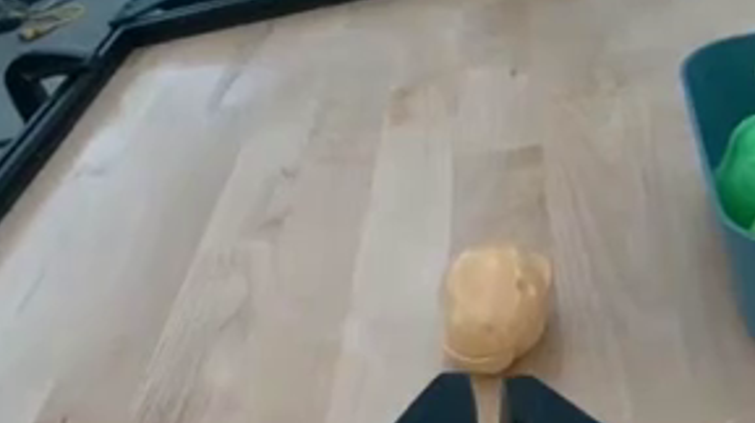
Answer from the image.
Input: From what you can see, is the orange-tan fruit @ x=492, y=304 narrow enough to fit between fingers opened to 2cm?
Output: no
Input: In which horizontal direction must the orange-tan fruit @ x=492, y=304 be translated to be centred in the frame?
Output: left
